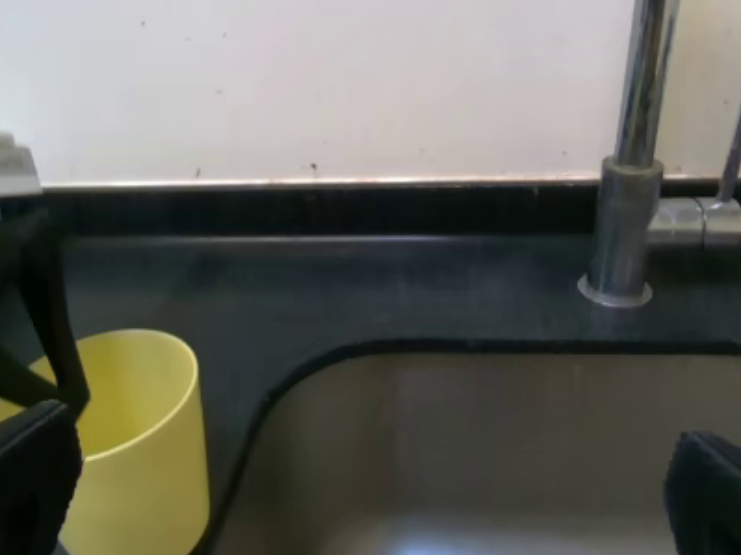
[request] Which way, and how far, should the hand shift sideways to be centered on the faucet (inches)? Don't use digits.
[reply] Right seven inches
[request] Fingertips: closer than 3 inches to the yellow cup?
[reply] No
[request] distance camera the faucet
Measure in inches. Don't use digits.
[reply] Sixteen inches
